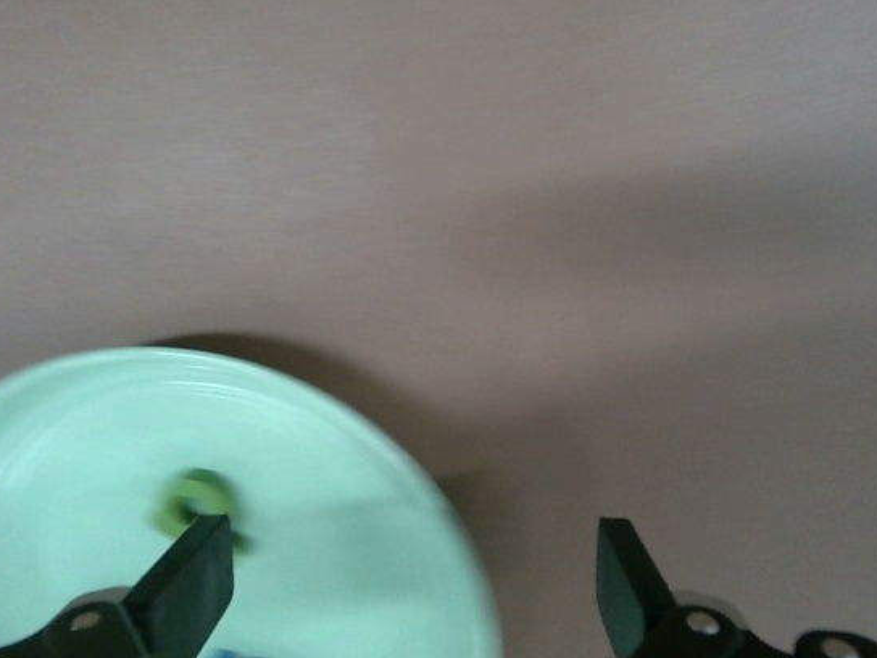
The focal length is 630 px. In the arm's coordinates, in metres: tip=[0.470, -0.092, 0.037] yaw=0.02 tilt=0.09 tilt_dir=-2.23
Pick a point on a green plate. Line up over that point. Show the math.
Green plate: at (360, 579)
Where the gripper would land: (422, 515)
Error right in the image: about -0.025 m
Error up in the image: about -0.037 m
Image right, in the arm's axes = (cos(yaw), sin(yaw)) = (cos(0.02), sin(0.02)) = (1.000, 0.020)
Image up, in the arm's axes = (-sin(yaw), cos(yaw)) = (-0.020, 1.000)
Move = error right * image right + error up * image up = -0.025 * (1.000, 0.020) + (-0.037) * (-0.020, 1.000) = (-0.024, -0.037) m
New position = tip + move = (0.470, -0.092) + (-0.024, -0.037) = (0.446, -0.129) m
Length of the move = sqrt((-0.024)^2 + (-0.037)^2) = 0.044 m
Lined up already (within 0.02 m)? 0.044 >= 0.02, so no
